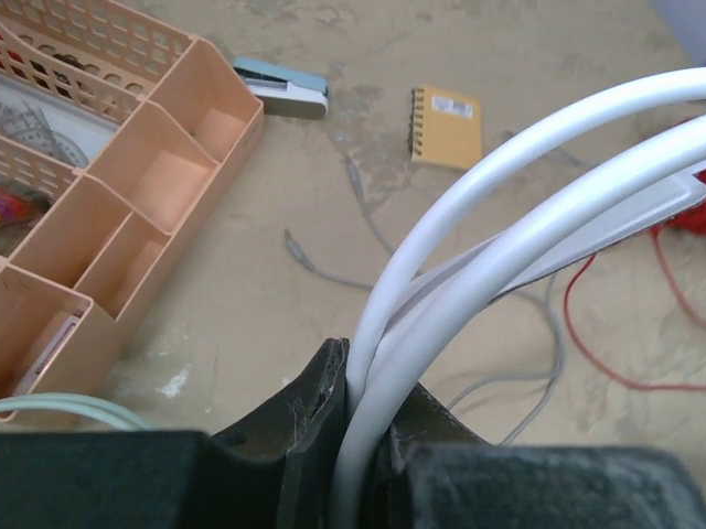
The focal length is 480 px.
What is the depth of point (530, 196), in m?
0.538
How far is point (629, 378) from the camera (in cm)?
47.2
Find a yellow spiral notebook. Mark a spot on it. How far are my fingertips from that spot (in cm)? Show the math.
Where the fingertips would meet: at (365, 349), depth ≈ 14.8 cm
Yellow spiral notebook: at (446, 142), depth ≈ 52.9 cm
Ahead = object depth - fingertip depth = 52.9 - 14.8 = 38.1 cm
Right of the fingertips ≈ 7.0 cm
Down from the fingertips ≈ -16.6 cm
Distance = sqrt(ahead^2 + right^2 + down^2) = sqrt(38.1^2 + 7.0^2 + (-16.6)^2) = 42.1 cm
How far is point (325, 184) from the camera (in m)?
0.486
